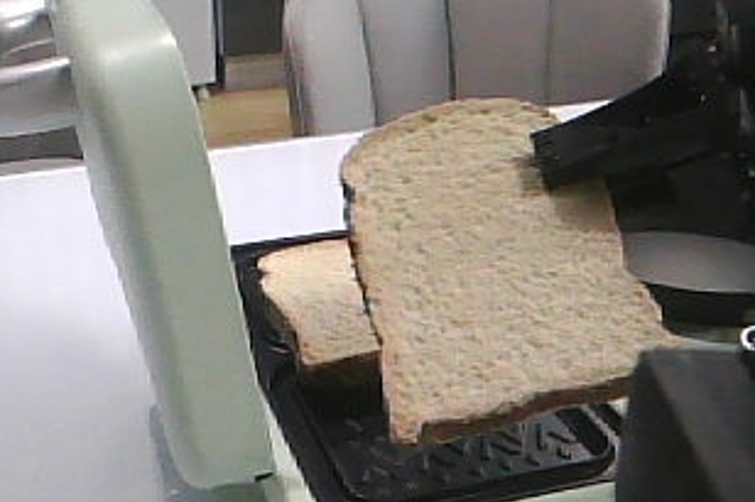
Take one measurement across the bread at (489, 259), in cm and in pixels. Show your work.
True span ≈ 9.8 cm
Opposite edges: (367, 290), (617, 228)
Span in the image = √((617 − 367)² + (290 − 228)²) = 258 px
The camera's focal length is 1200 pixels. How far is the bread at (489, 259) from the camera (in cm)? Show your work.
Depth = focal length × true span ÷ span in the image = 1200 × 9.8 ÷ 258 = 45.6 cm
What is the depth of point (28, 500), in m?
0.544
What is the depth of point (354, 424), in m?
0.501
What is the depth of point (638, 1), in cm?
143.4
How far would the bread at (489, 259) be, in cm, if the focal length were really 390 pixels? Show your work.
Depth = focal length × true span ÷ span in the image = 390 × 9.8 ÷ 258 = 14.8 cm
